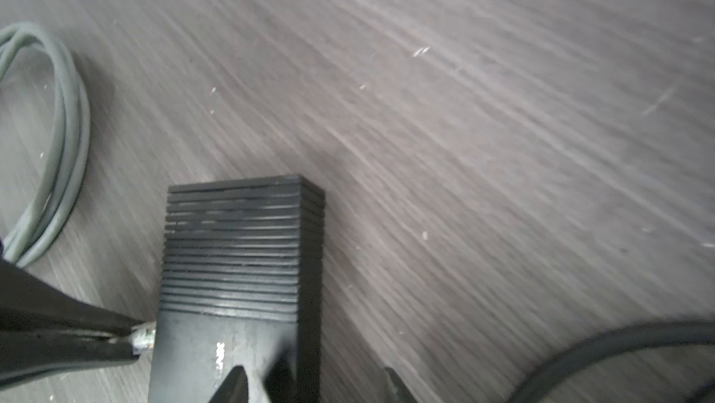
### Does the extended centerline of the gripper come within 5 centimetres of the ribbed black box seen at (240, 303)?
yes

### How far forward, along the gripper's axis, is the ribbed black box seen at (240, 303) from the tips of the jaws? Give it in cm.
2.4 centimetres

